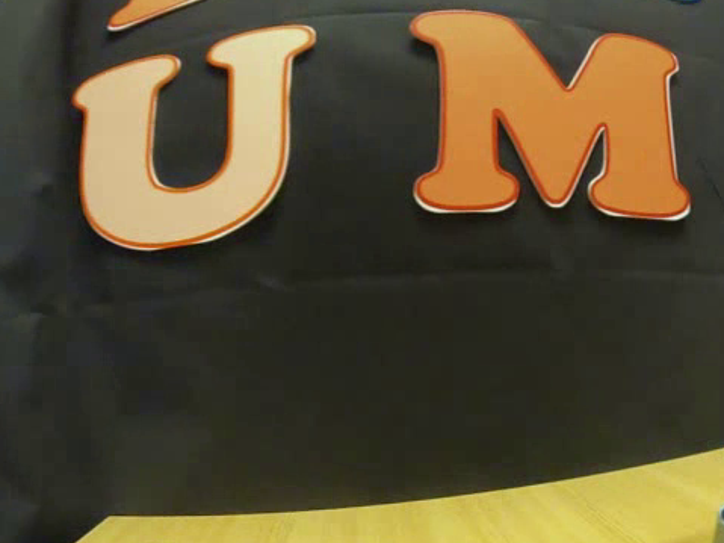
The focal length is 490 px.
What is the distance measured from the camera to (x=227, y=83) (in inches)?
21.54

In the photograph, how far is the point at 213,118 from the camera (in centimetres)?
54.4

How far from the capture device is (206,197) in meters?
0.539

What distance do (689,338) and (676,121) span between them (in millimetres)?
358

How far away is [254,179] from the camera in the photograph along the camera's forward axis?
54.0 cm

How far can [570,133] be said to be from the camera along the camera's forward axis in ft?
1.807

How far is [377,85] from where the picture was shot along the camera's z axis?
55.0 centimetres

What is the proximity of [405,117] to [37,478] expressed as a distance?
2.359 feet

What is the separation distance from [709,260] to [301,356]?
1.877ft

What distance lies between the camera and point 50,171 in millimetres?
543

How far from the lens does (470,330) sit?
0.548 meters

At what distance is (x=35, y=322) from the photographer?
53.2 centimetres

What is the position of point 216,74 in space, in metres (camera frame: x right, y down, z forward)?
(-0.185, -0.290, 0.548)

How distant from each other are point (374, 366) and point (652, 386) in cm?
38.4

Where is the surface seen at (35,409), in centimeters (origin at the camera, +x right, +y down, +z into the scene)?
(-45.0, 17.0, 52.3)

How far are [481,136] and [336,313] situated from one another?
29.1 cm

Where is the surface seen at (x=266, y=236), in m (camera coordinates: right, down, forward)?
(-0.107, -0.048, 0.542)

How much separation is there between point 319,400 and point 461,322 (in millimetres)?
194
